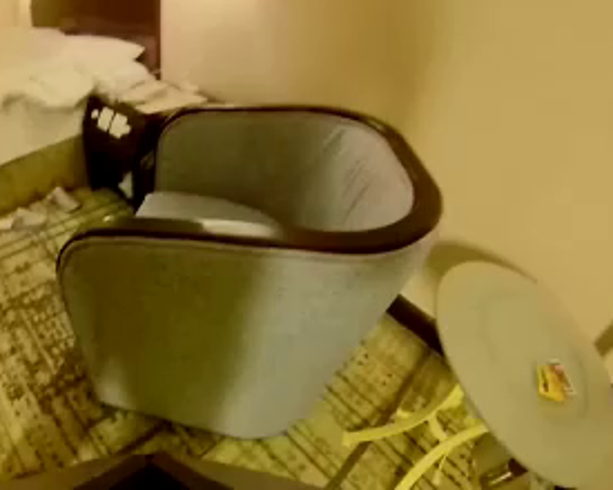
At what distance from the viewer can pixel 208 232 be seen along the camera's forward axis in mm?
447

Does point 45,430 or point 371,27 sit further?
point 371,27

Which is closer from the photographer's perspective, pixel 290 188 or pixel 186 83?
pixel 290 188

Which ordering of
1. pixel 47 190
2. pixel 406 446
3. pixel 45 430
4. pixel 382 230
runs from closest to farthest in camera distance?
pixel 382 230
pixel 45 430
pixel 406 446
pixel 47 190

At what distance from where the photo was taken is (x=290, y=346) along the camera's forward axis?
0.577 metres

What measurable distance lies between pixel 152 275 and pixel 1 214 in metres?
1.435

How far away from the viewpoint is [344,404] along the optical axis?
3.317 feet

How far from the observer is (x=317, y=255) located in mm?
463

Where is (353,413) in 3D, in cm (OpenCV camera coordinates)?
(16.6, 48.9, 99.6)

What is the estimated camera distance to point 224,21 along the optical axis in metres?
1.254

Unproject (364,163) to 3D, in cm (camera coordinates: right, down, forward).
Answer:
(14.1, -19.0, 85.0)

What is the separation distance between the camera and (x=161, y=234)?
0.437 metres

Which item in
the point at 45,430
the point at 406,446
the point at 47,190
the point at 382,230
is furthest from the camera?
the point at 47,190

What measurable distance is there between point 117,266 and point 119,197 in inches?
47.73

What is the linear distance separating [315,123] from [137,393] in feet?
2.762

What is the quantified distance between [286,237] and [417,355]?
0.961 m

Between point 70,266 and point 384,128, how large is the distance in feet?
2.532

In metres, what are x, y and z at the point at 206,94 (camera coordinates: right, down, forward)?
(-0.414, -0.709, 1.476)

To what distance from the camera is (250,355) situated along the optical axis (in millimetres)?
581

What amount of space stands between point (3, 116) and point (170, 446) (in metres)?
1.483

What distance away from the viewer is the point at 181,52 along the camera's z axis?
1434mm

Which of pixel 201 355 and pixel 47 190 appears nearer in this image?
pixel 201 355

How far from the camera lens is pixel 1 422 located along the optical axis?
605 millimetres
